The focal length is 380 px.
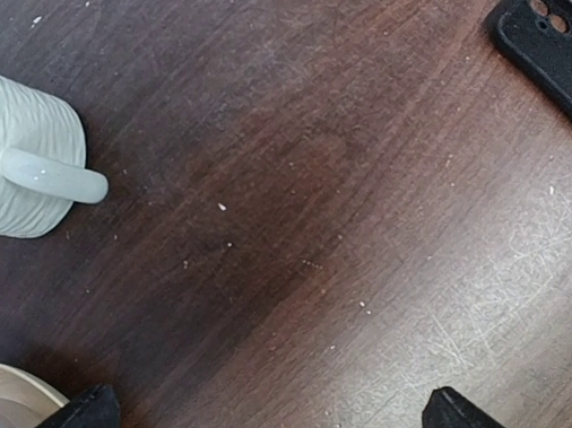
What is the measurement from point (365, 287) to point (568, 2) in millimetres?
240

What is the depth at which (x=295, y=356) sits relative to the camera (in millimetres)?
200

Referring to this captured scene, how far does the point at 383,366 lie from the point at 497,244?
93 mm

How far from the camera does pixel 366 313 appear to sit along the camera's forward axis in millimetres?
198

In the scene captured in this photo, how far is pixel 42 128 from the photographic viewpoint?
0.589ft

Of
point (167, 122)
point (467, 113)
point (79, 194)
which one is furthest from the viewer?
point (167, 122)

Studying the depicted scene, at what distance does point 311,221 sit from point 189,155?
0.081 meters

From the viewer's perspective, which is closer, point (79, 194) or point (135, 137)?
point (79, 194)

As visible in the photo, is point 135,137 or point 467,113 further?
point 135,137

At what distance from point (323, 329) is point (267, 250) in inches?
2.10

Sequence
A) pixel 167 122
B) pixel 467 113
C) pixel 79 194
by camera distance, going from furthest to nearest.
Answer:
pixel 167 122 → pixel 467 113 → pixel 79 194

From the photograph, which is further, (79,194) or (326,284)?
(326,284)

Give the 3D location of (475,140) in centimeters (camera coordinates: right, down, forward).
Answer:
(10.9, -4.2, 19.7)

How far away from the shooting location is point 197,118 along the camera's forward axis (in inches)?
8.56

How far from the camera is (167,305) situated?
0.211 m

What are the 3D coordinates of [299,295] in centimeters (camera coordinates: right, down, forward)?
(0.7, 4.4, 20.3)

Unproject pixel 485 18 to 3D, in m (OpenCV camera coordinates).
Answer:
(0.130, -0.125, 0.201)

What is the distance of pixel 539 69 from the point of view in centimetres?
18.4

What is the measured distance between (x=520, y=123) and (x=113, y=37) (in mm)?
273

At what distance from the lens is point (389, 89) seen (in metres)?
0.205

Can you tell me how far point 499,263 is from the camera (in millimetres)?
191

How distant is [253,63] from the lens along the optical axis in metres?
0.216

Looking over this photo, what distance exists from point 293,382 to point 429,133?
15.8 centimetres
